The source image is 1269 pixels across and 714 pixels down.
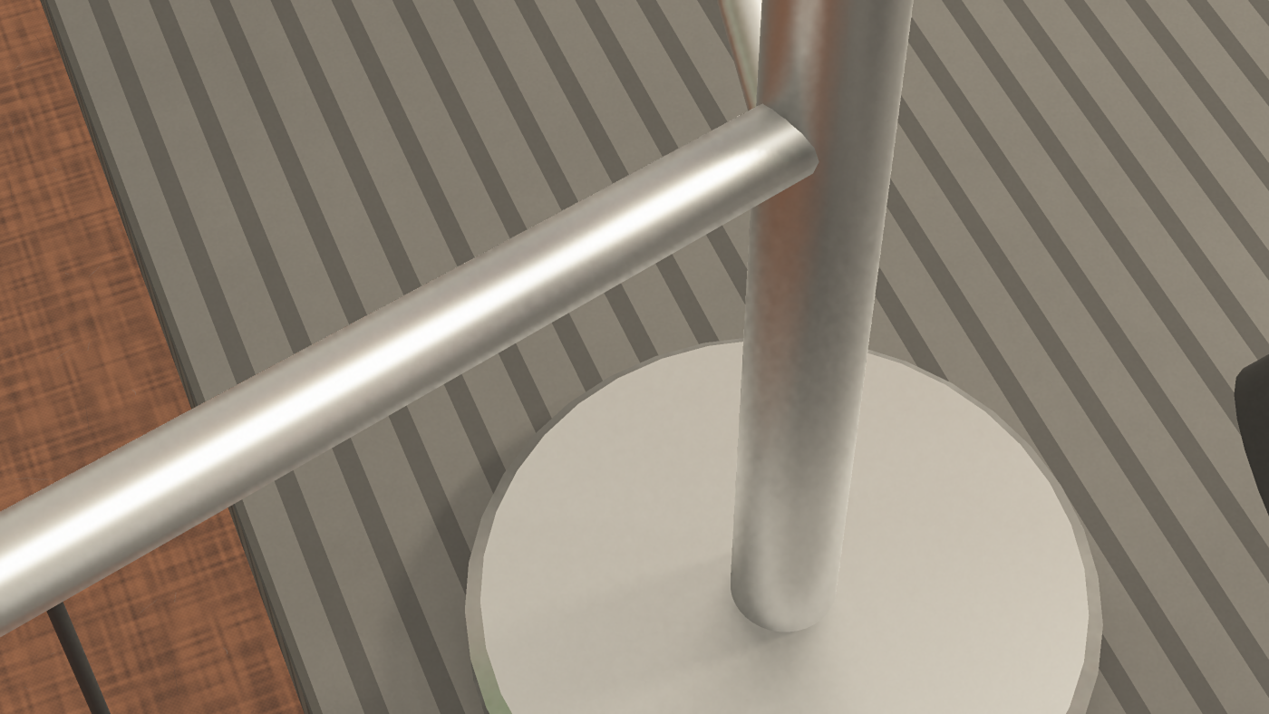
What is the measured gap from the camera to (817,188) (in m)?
0.31

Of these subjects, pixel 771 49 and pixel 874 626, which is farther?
pixel 874 626

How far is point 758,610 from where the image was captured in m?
0.41

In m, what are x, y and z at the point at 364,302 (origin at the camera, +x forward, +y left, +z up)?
(0.475, 0.056, 0.011)

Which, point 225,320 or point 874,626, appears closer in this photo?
point 874,626

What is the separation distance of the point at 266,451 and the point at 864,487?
19.6 cm

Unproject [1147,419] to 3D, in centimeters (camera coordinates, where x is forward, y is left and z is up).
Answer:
(45.6, -10.2, -1.3)

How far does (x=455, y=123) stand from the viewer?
1.650 ft

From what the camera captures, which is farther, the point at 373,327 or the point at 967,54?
the point at 967,54

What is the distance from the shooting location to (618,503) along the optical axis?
430 mm

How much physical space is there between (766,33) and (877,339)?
179mm

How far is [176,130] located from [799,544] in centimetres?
19.0

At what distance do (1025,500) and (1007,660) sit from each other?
0.112 feet

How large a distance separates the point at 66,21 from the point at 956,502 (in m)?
0.23

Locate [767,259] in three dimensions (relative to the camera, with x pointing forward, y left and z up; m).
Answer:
(0.330, -0.019, 0.014)

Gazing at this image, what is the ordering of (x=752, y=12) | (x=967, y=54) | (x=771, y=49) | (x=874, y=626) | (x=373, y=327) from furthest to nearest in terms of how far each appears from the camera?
(x=967, y=54)
(x=874, y=626)
(x=752, y=12)
(x=771, y=49)
(x=373, y=327)

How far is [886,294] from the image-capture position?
0.47 meters

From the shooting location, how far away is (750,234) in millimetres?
333

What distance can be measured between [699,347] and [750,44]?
0.372 feet

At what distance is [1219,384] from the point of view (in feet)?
1.51

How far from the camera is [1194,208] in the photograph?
0.49 meters

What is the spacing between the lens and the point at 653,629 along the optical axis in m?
0.41

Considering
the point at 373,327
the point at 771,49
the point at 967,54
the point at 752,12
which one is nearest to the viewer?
the point at 373,327
